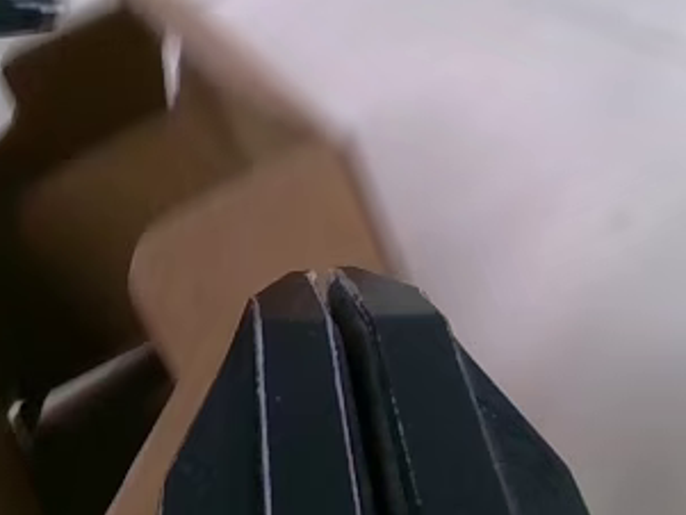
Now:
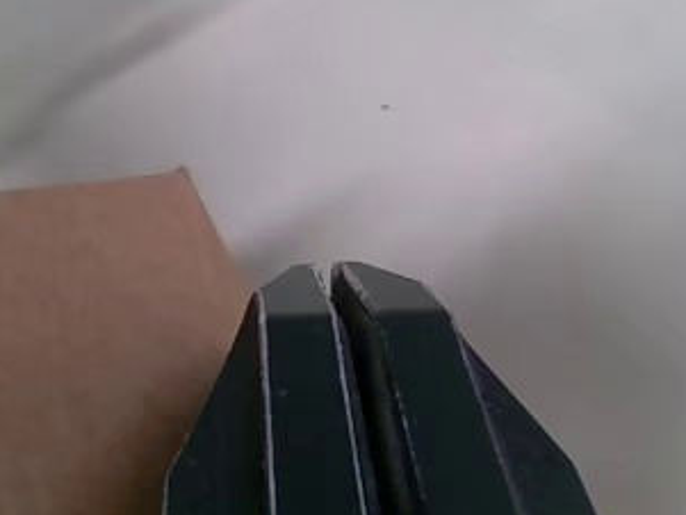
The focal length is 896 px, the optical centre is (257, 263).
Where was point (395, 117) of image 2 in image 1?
hidden
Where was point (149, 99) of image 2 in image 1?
hidden
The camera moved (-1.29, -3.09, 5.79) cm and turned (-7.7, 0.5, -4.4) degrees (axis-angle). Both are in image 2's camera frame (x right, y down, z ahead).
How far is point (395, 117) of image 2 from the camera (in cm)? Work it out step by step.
In image 1: hidden, so can't triangulate
Depth by eye ~ 20.3 cm
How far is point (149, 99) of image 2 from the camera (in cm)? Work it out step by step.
In image 1: hidden, so can't triangulate
Depth by eye ~ 22.2 cm
